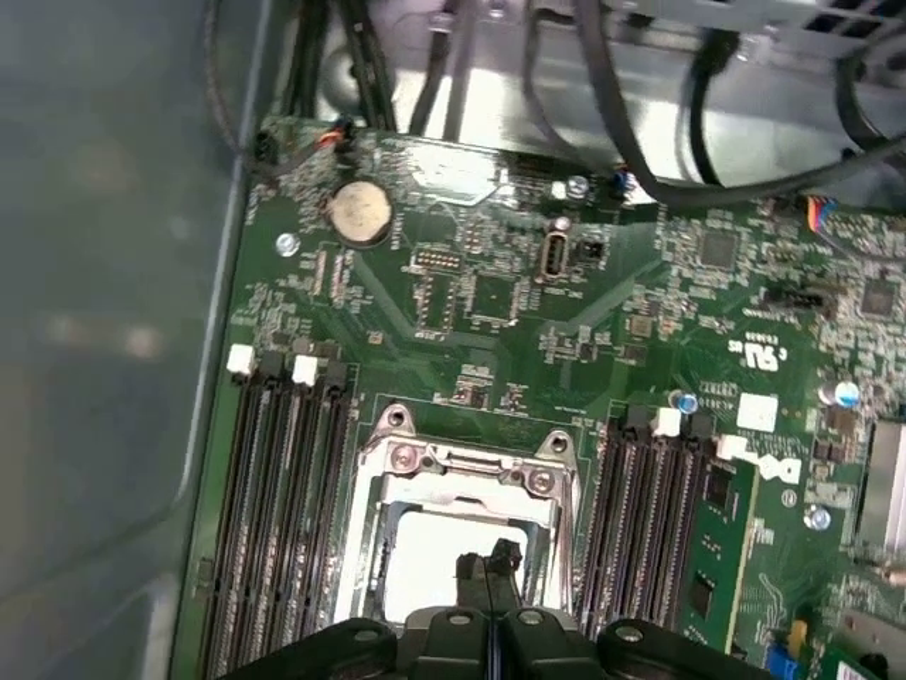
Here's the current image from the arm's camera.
the cpu at column 432, row 560 depth (from camera):
18.4 cm
sensor-to-round coin battery at column 360, row 211 distance:
18.7 cm
the round coin battery at column 360, row 211 - width:
2.0 cm
the green motherboard at column 497, row 298 camera depth:
19.3 cm
